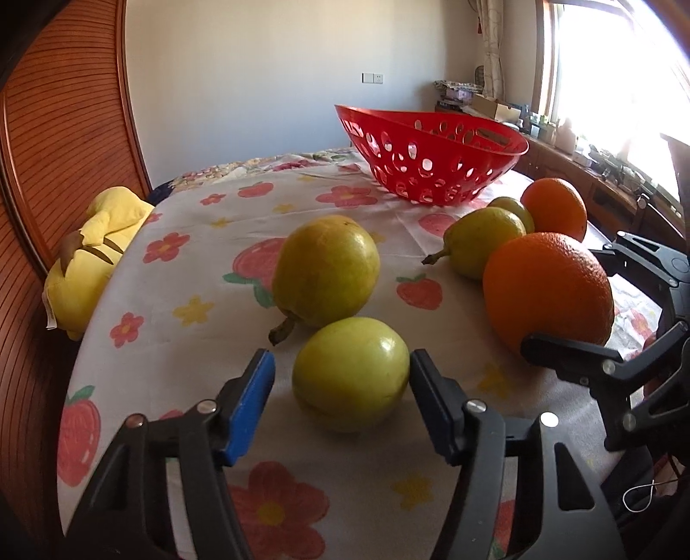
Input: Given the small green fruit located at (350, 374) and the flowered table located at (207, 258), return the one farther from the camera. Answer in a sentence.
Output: Comparing the small green fruit located at (350, 374) with the flowered table located at (207, 258), the object at greater depth is the flowered table.
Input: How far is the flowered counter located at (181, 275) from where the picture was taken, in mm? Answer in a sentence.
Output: From the lens, the flowered counter located at (181, 275) is about 201 mm away.
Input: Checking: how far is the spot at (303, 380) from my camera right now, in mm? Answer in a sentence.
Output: In this image, the depth of the spot at (303, 380) is roughly 99 mm.
